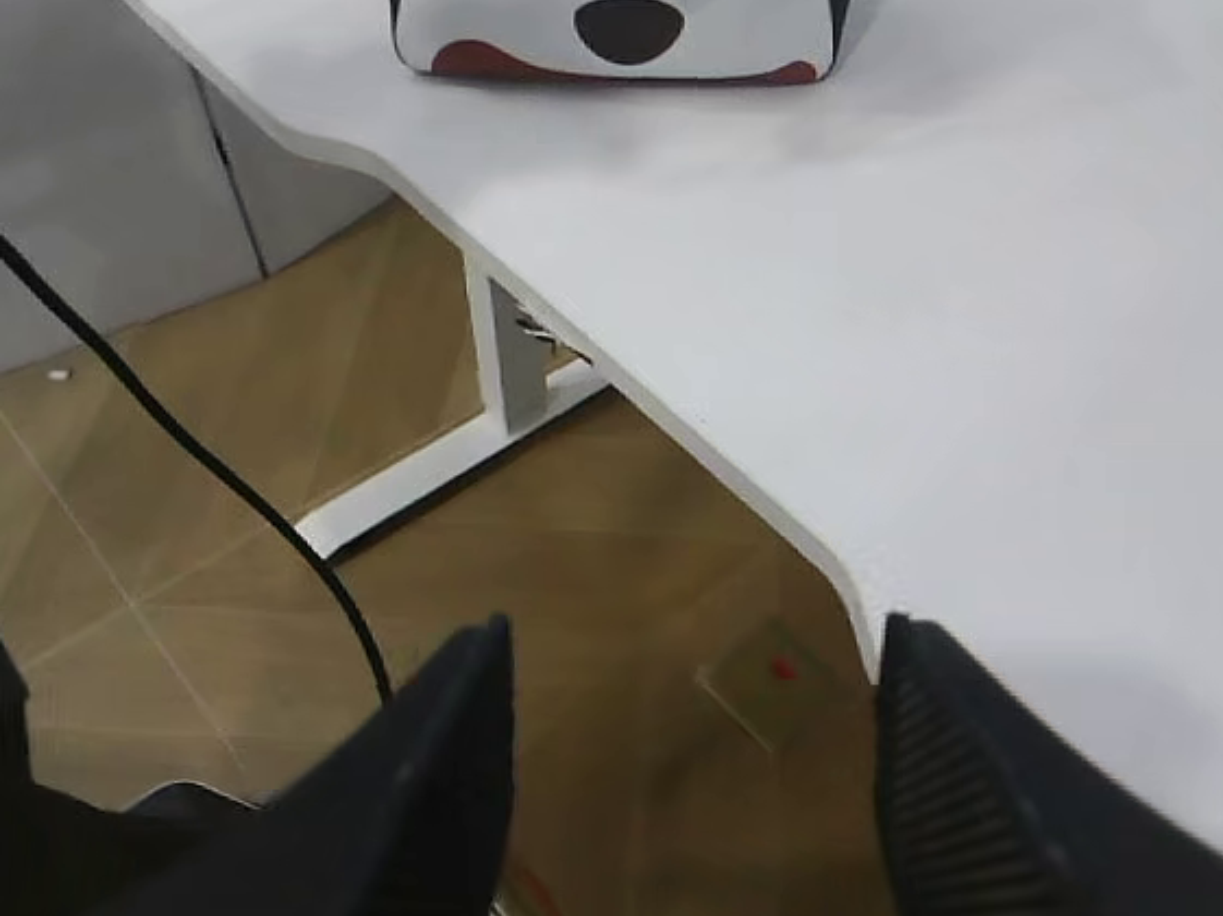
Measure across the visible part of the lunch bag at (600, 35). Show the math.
Actual span ≈ 22.9 cm
Edges: (395, 35), (838, 35)
Apparent span = 838 − 395 = 443 px
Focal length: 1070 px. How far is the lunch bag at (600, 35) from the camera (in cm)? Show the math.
Distance = focal length × actual span / apparent span = 1070 × 22.9 / 443 = 55.3 cm
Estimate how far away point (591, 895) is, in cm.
105.7
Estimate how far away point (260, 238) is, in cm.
150.9
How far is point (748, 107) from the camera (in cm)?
57.4
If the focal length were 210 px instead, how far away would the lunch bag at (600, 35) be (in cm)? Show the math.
Distance = focal length × actual span / apparent span = 210 × 22.9 / 443 = 10.9 cm
